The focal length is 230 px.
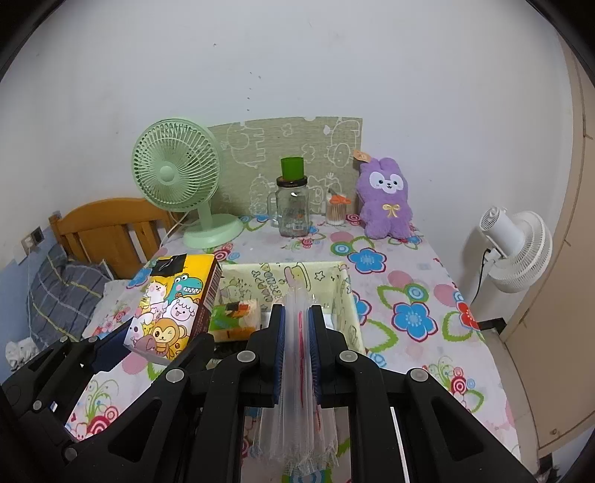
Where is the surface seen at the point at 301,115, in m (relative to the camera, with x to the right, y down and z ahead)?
(0.015, -0.365, 0.521)

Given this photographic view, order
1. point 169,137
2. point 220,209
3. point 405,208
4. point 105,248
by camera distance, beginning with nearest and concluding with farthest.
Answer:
1. point 169,137
2. point 405,208
3. point 220,209
4. point 105,248

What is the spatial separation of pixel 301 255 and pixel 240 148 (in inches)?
13.87

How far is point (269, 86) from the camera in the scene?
1.567ft

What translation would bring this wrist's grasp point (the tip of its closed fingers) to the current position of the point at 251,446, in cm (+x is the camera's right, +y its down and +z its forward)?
(-5.1, 17.6, 5.5)

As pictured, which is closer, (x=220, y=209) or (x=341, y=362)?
(x=341, y=362)

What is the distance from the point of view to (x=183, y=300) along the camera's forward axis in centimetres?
12.2

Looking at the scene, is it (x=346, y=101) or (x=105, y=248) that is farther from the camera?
(x=105, y=248)

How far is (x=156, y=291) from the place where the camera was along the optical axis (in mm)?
127

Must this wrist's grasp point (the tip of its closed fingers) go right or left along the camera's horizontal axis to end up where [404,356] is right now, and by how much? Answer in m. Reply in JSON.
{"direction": "right", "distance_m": 0.149}

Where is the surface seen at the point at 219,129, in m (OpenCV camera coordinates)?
(-0.213, -0.351, 0.547)

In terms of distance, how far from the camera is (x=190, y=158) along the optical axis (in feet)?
1.252

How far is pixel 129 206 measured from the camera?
647mm

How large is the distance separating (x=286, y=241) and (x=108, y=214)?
29.05 inches

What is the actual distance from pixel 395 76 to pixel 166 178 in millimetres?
616

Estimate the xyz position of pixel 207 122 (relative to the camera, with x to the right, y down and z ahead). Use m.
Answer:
(-0.249, -0.372, 0.535)

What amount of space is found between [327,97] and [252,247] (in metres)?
0.433

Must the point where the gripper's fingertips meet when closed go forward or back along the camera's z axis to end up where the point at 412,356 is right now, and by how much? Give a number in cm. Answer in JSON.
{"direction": "forward", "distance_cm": 13.9}

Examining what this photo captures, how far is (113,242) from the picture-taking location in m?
0.740

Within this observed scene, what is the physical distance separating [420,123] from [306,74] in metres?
0.337

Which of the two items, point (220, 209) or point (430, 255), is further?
point (220, 209)

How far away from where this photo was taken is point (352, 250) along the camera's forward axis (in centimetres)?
49.6

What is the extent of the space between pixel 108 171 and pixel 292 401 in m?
0.942

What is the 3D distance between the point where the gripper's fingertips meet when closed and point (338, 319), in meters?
0.159

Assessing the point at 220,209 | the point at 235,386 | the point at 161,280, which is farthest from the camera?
the point at 220,209

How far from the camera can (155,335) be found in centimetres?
10.9

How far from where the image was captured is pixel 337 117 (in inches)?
20.37
